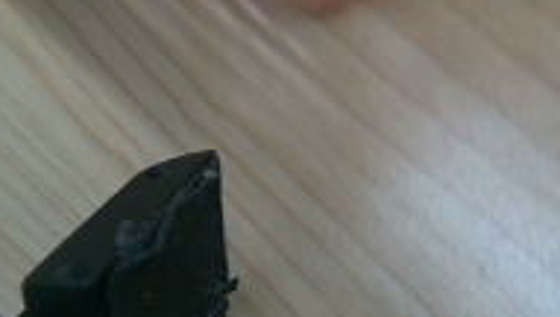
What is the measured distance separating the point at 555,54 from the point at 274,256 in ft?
0.213

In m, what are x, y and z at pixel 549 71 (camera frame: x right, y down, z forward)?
(0.051, -0.017, 0.114)

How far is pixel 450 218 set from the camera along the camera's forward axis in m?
0.110

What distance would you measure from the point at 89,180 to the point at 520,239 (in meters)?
0.080

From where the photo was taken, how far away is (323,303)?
0.362 ft

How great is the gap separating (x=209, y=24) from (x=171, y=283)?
68 mm

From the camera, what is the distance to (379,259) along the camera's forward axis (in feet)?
0.362

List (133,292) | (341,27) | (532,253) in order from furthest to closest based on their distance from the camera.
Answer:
(341,27) > (532,253) > (133,292)

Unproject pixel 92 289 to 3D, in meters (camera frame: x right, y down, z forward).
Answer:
(-0.018, 0.013, 0.066)

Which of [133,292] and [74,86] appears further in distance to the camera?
[74,86]

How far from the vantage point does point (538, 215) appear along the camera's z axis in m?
0.106

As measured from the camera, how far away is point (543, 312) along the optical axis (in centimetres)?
10.1

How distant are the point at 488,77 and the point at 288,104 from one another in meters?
0.038

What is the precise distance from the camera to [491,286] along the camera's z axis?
10.4 cm

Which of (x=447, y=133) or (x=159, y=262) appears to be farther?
(x=447, y=133)

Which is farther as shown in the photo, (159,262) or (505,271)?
(505,271)

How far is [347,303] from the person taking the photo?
109mm

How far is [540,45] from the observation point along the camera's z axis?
0.116 meters

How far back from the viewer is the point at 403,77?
120mm

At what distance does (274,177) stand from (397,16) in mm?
40

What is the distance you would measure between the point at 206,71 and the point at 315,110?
0.077 ft

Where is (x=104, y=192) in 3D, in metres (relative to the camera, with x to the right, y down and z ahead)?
(-0.032, 0.006, 0.127)

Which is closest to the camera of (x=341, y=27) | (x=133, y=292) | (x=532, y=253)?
(x=133, y=292)
